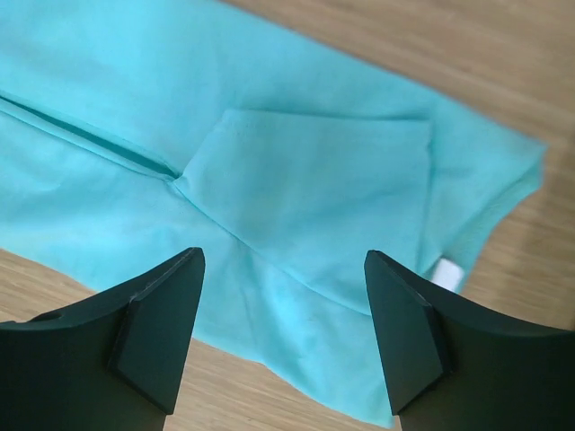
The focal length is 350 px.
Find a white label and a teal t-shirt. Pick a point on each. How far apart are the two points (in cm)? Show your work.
White label: at (446, 270), depth ≈ 23.9 cm
Teal t-shirt: at (270, 180), depth ≈ 24.6 cm
Gap in the image plane ≈ 13.6 cm
Depth gap = 24.6 - 23.9 = 0.7 cm
Distance = √(gap in the image plane² + depth gap²) = √(13.6² + 0.7²) = 13.6 cm
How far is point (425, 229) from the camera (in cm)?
24.6
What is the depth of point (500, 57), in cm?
22.7
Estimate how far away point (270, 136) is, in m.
0.242
